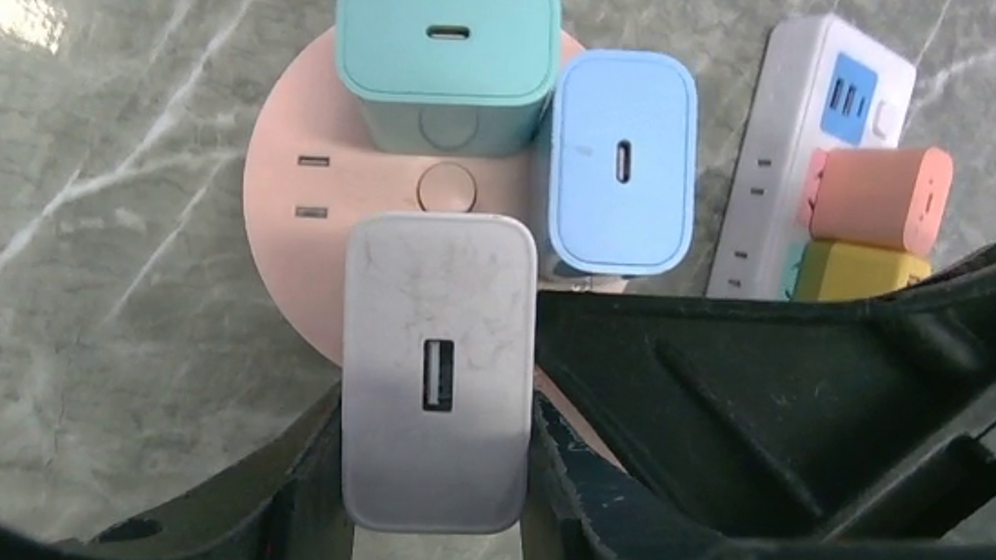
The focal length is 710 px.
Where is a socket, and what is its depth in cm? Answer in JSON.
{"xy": [833, 90], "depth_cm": 30.7}
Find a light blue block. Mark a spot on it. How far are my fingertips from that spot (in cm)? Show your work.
Where the fingertips would meet: pixel (445, 402), depth ~ 14.9 cm
Light blue block: pixel (446, 44), depth ~ 12.4 cm
Ahead = object depth - fingertip depth = 12.4 - 14.9 = -2.5 cm
Right of the fingertips ~ 0.1 cm
Down from the fingertips ~ -6.5 cm
Straight-line distance = sqrt(ahead**2 + right**2 + down**2) = sqrt((-2.5)**2 + 0.1**2 + (-6.5)**2) = 7.0 cm
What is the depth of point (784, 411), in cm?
15.0
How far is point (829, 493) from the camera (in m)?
0.143
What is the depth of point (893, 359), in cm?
14.1
